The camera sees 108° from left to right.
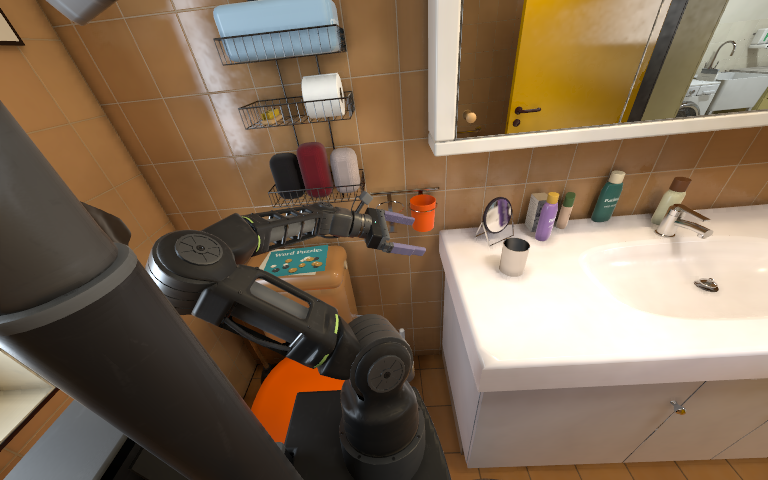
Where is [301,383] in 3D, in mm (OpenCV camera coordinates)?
(-331, 576, 1117)

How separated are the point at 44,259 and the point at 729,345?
108.6 cm

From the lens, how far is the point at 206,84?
0.858 metres

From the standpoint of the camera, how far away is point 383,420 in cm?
43.7

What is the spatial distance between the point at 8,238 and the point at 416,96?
0.935 meters

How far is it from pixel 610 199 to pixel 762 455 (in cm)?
112.0

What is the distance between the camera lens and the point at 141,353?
13.1 centimetres

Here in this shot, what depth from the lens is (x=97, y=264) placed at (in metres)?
0.115

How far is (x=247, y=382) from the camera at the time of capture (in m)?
1.585

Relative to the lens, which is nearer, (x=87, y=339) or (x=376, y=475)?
(x=87, y=339)

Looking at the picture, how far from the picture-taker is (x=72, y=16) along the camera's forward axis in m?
0.116

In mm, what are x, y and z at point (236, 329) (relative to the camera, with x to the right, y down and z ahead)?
(-206, 125, 389)

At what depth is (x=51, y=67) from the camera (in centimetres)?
76.9

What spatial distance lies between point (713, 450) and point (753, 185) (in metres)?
0.992

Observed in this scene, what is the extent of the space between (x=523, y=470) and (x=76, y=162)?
1.938m

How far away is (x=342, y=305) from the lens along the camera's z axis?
3.663ft

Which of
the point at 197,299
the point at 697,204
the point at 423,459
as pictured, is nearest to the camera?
the point at 197,299

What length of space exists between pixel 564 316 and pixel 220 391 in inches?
32.35

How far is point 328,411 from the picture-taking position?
1.868 ft

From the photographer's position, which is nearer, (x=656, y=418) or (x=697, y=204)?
(x=656, y=418)

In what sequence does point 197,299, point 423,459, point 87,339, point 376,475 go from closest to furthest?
point 87,339 < point 197,299 < point 376,475 < point 423,459

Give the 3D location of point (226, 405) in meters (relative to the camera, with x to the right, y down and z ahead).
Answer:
(-0.104, 0.109, 0.183)

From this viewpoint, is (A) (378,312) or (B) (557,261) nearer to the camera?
(B) (557,261)
